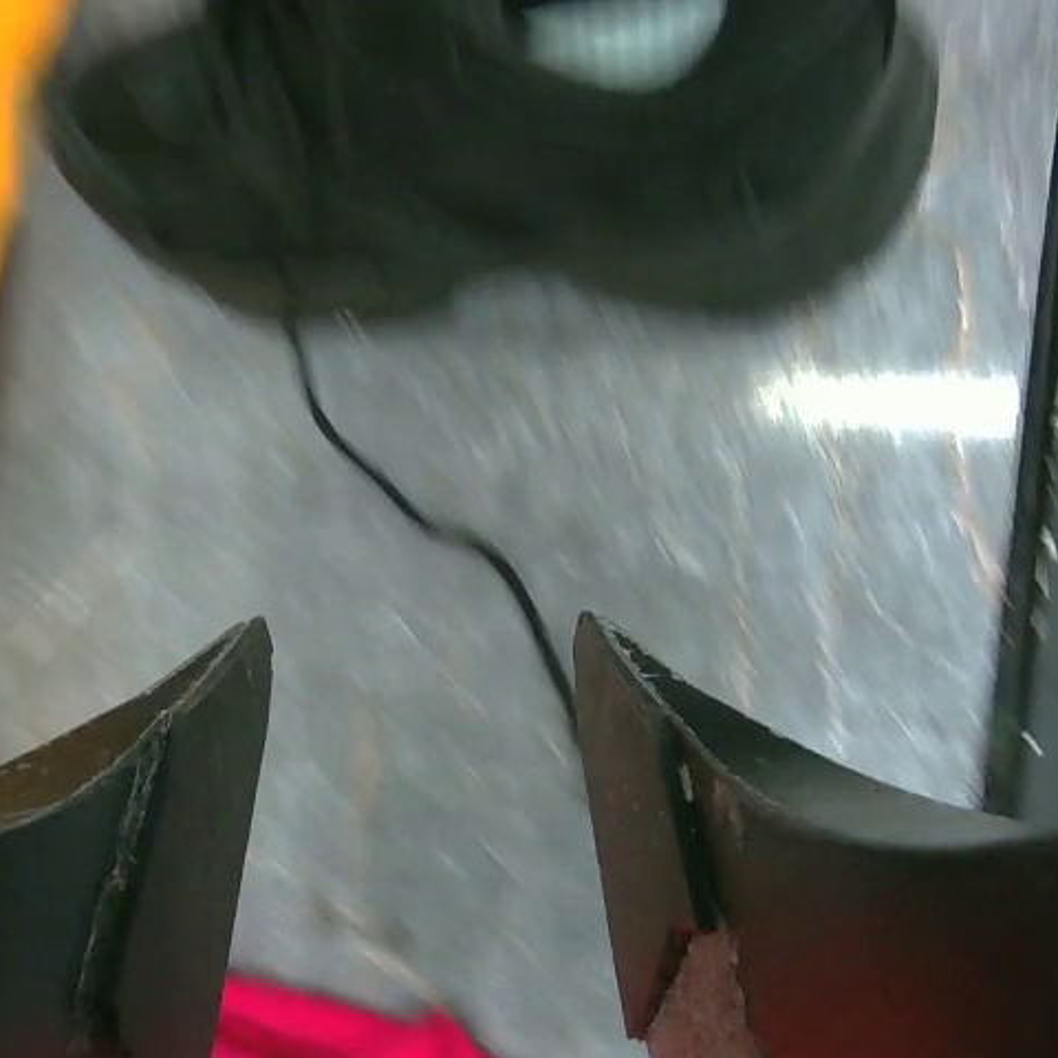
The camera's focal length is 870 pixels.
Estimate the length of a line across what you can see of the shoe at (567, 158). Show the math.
Physical size ≈ 26.6 cm
Edge pixels: (58, 158), (926, 158)
Size in pixels = 926 - 58 = 868 px
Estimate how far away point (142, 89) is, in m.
0.266
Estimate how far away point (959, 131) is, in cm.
25.4
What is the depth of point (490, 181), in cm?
22.3
